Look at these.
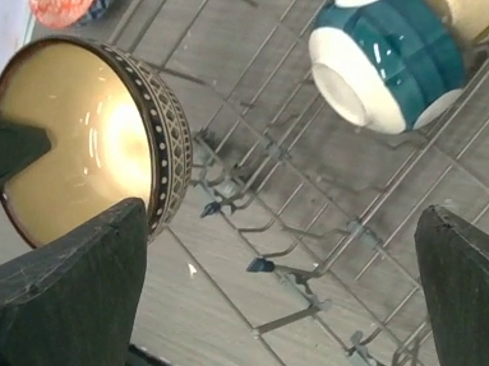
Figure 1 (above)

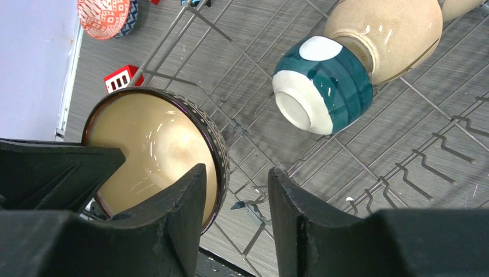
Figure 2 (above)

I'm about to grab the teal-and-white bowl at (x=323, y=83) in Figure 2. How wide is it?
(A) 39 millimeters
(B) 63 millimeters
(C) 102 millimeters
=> C
